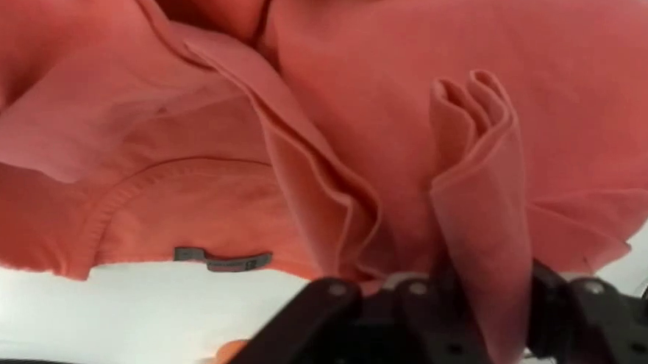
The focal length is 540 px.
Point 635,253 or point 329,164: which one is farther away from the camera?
point 635,253

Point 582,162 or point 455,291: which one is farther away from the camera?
point 582,162

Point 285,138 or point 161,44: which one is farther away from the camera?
point 161,44

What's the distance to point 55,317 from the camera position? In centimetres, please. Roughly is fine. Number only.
42

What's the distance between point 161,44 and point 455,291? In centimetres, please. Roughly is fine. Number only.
15

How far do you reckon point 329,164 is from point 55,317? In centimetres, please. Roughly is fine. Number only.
35

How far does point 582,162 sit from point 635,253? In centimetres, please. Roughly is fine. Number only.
34

